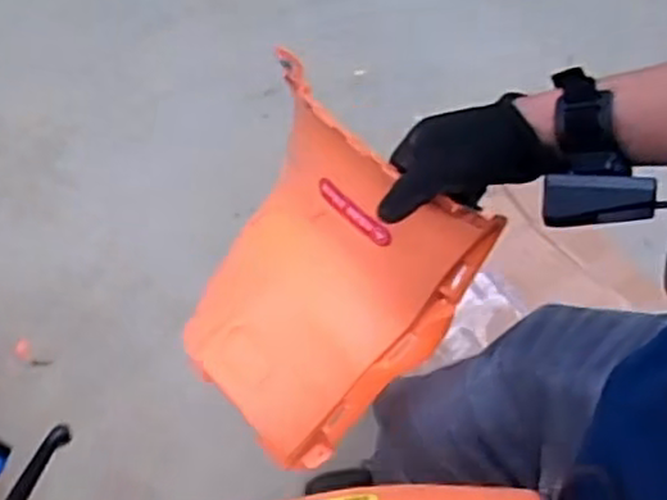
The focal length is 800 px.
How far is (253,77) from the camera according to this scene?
6.008ft

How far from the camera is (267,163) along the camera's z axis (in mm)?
1735

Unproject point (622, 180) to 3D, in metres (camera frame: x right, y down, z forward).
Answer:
(0.187, -0.045, 0.528)

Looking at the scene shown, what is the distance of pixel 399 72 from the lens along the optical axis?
188.1cm

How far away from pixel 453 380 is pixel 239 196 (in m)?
0.99

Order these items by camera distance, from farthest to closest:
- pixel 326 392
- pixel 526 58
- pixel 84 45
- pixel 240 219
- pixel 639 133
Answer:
pixel 526 58, pixel 84 45, pixel 240 219, pixel 326 392, pixel 639 133

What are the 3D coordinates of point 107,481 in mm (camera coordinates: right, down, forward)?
(-393, 402, 1365)

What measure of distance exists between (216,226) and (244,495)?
0.54m

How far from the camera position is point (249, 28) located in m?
1.89

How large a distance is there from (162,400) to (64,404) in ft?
0.57

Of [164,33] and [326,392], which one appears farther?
[164,33]

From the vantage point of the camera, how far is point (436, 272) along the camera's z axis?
0.70m

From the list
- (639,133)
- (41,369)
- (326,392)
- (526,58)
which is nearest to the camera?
(639,133)

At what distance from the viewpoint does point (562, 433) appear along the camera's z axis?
62.4cm

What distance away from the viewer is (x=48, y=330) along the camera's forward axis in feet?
4.95

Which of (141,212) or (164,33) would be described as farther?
(164,33)

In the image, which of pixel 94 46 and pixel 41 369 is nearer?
pixel 41 369

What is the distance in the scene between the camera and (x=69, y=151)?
1.72 meters

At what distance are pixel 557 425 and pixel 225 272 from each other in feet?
1.18

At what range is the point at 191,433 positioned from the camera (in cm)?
146.2

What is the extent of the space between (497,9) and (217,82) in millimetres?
726

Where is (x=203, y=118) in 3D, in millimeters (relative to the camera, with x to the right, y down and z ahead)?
(-295, -298, 1791)

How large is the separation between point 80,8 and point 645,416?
1.75m
